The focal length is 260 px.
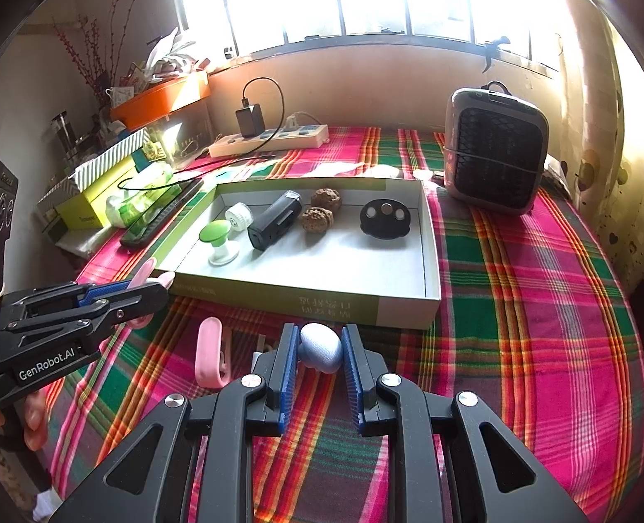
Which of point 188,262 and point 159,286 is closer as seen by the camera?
point 159,286

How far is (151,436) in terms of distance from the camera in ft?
0.15

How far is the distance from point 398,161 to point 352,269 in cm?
23.4

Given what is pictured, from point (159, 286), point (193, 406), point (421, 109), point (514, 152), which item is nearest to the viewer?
point (193, 406)

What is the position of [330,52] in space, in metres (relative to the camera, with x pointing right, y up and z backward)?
(0.020, 0.456, -0.417)

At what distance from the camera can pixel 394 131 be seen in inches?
18.18

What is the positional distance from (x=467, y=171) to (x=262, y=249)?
0.23m

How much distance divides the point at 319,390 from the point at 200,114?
0.69 metres

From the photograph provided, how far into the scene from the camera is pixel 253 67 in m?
0.47

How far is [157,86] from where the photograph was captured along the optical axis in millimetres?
365

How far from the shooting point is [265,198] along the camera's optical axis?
28.8 cm

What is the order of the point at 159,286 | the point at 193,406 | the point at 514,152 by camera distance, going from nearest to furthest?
the point at 193,406 → the point at 159,286 → the point at 514,152

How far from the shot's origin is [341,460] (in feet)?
0.36

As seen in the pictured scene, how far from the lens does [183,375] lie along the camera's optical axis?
0.509 ft

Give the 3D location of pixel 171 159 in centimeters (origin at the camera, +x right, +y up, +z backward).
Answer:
(-36.7, 25.2, -51.1)

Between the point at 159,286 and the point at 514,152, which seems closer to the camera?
the point at 159,286

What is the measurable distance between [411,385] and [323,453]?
3.27 inches

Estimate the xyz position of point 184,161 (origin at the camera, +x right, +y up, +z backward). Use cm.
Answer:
(-33.5, 24.7, -52.7)

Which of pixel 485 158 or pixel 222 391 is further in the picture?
pixel 485 158

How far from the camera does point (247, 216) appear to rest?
0.26 m

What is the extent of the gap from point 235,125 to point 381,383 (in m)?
0.71

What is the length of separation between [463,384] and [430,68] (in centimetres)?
55.2

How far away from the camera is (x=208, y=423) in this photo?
61 millimetres
